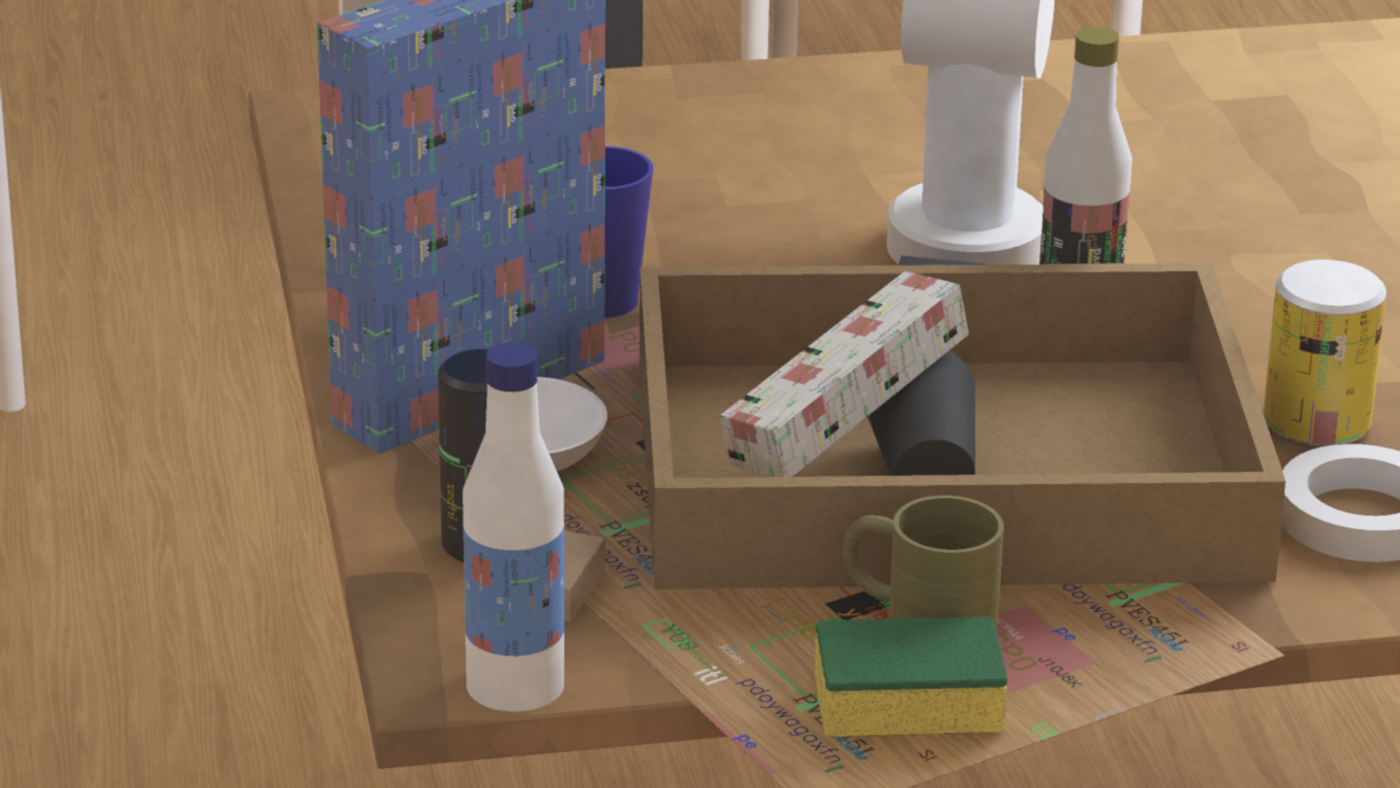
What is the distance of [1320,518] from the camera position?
257.4 cm

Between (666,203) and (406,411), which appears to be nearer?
(406,411)

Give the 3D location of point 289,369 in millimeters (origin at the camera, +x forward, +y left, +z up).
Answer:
(4055, 420, 25)

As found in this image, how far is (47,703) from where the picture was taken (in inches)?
138.50

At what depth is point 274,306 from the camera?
4.173 m

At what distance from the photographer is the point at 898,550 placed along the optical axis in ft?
8.012

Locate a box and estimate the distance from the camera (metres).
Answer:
(844, 375), 2.561 metres

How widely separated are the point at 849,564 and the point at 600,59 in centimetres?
41.2

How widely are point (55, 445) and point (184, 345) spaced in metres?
0.233

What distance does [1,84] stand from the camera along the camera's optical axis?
15.233 feet

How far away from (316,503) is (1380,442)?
1394 mm

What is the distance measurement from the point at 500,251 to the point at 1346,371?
0.576 m

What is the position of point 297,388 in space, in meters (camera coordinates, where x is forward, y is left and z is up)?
(4.021, 0.408, 0.006)

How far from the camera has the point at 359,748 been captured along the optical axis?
346.4 cm

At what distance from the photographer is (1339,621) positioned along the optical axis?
2.511 metres

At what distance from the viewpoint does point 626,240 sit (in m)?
2.819

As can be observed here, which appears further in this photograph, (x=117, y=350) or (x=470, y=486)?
(x=117, y=350)
